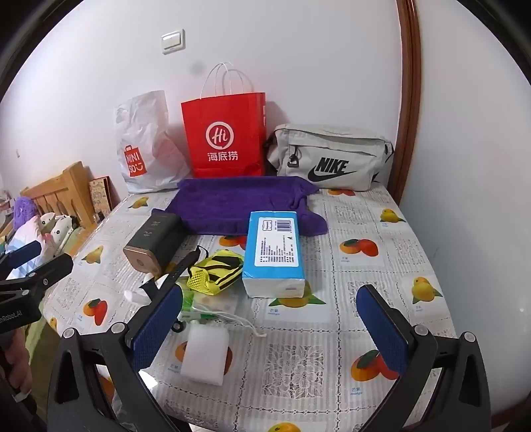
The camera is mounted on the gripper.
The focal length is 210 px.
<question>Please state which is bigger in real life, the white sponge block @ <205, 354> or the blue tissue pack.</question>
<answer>the blue tissue pack</answer>
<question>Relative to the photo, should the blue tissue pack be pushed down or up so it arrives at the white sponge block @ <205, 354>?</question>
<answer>down</answer>
